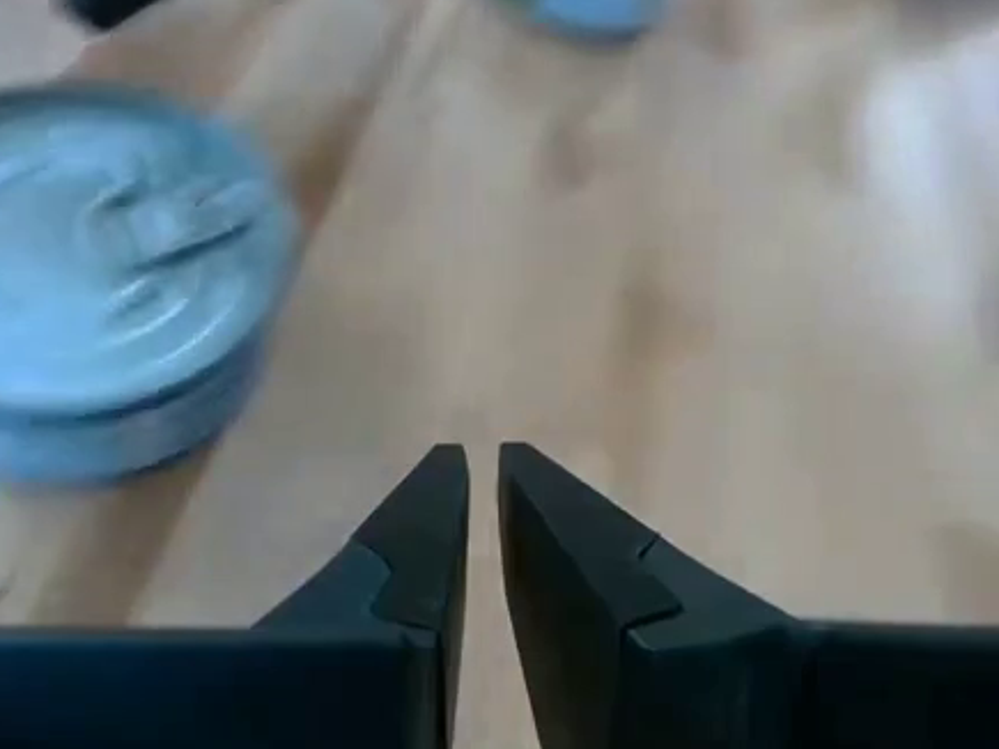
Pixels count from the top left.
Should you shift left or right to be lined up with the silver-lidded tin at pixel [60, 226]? Left
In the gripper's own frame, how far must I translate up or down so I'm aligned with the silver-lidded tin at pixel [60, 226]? 0.029 m up
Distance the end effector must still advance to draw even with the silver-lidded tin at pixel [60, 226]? 0.049 m
